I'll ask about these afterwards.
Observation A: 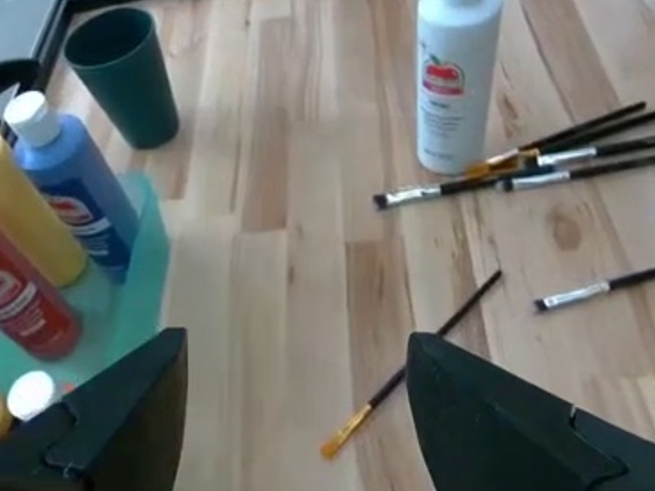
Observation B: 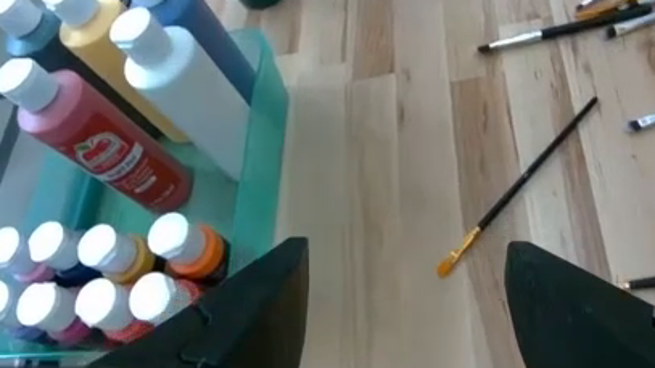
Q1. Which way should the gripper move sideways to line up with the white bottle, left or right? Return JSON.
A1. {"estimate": "left"}

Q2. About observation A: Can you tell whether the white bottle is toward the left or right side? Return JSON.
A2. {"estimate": "right"}

